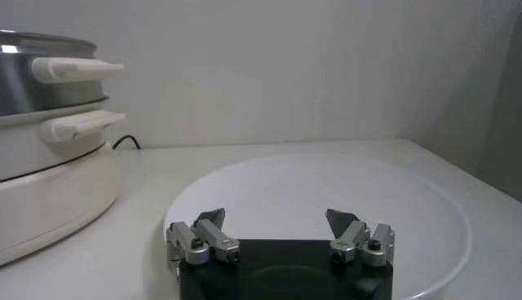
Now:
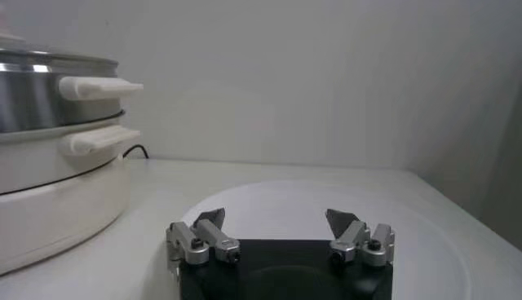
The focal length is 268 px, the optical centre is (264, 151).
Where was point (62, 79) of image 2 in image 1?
[34, 60]
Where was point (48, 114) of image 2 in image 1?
[23, 98]
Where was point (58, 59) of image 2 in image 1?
[28, 38]
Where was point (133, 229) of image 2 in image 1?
[128, 215]
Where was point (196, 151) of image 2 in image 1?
[187, 137]
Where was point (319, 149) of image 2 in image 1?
[312, 125]
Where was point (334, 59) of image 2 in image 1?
[320, 30]
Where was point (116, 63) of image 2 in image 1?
[92, 45]
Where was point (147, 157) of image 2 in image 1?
[138, 148]
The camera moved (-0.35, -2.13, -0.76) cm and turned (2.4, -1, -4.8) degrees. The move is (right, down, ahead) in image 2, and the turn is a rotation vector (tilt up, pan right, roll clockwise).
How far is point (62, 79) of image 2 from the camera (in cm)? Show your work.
Same point in image 1: (34, 60)
Lens distortion: small
Without the rotation = (34, 60) rotated by (-2.4, 1, 4.8) degrees = (53, 55)
Shift in y = 55 − 79 = -24 px
Pixels from centre = 55 − 151 = -96 px
Depth = (focal length × move down − pixels from centre × move ahead) ÷ shift = (268 × (-2.13) − (-96) × (-0.76)) ÷ (-24) = (-570.84 − 72.96) ÷ (-24) = -643.8 ÷ (-24) = 26.8 cm
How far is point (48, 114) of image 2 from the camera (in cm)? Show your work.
Same point in image 1: (23, 98)
Lens distortion: small
Without the rotation = (23, 98) rotated by (-2.4, 1, 4.8) degrees = (38, 91)
Shift in y = 91 − 114 = -23 px
Pixels from centre = 91 − 151 = -60 px
Depth = (focal length × move down − pixels from centre × move ahead) ÷ shift = (268 × (-2.13) − (-60) × (-0.76)) ÷ (-23) = (-570.84 − 45.6) ÷ (-23) = -616.44 ÷ (-23) = 26.8 cm
